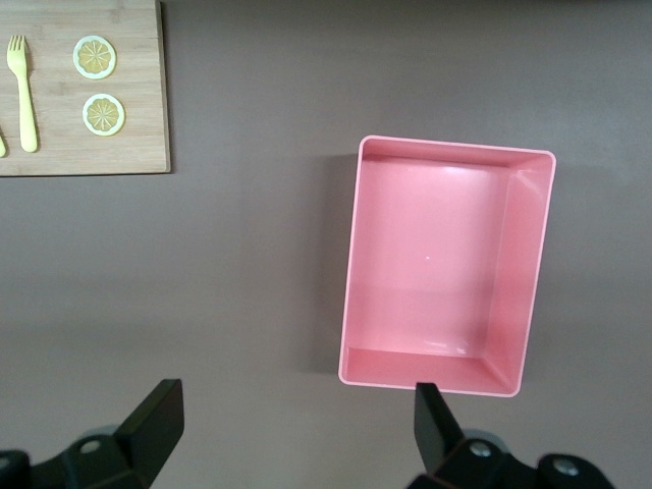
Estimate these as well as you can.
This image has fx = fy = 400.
Input: i need the depth for point (73, 305)
A rough figure will do.
Output: 61 centimetres.
Input: Please tell me the depth of the bin at pixel (531, 274) as seen from the camera. A rough figure will do.
Output: Estimated at 51 centimetres.
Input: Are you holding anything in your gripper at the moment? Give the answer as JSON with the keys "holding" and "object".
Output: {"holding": false, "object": null}
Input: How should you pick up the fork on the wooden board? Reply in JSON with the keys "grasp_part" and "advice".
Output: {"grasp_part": "handle", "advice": "Close the fingers gently across the narrow handle, keep clear of the tines, and lift straight up."}
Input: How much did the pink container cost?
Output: Can't tell from the photo.
